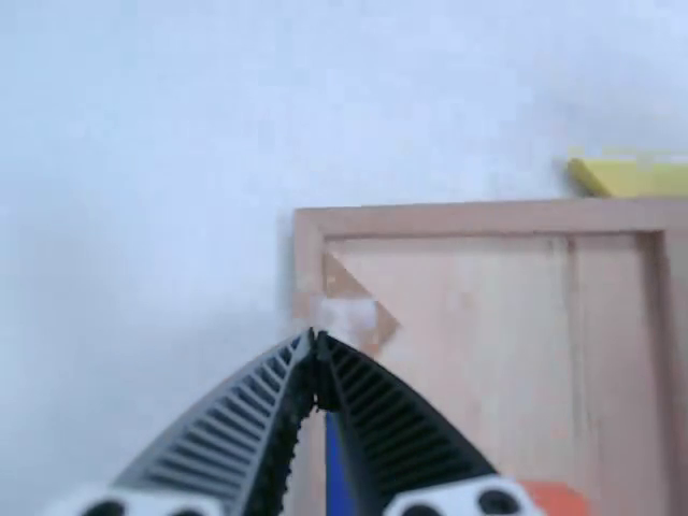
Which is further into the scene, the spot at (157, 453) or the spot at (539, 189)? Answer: spot at (539, 189)
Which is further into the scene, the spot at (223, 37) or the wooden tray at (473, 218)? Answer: spot at (223, 37)
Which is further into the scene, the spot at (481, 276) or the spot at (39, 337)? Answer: spot at (39, 337)
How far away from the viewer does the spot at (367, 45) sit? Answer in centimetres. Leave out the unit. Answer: 17.9
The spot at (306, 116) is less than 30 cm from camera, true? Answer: yes
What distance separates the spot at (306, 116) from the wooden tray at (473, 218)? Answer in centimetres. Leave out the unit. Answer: 7.2
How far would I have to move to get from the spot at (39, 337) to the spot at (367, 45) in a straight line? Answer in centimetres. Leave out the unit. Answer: 16.8
